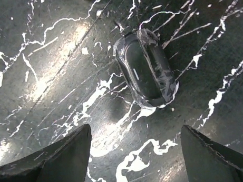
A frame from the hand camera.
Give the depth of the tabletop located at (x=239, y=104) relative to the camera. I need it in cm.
18.3 cm
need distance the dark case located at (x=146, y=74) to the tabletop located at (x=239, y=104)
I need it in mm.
95 mm
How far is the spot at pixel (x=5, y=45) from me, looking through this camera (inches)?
8.2 in
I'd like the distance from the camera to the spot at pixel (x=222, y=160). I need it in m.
0.077 m
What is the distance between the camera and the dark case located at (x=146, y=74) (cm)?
16.7 cm
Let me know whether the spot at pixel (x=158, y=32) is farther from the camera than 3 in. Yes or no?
yes
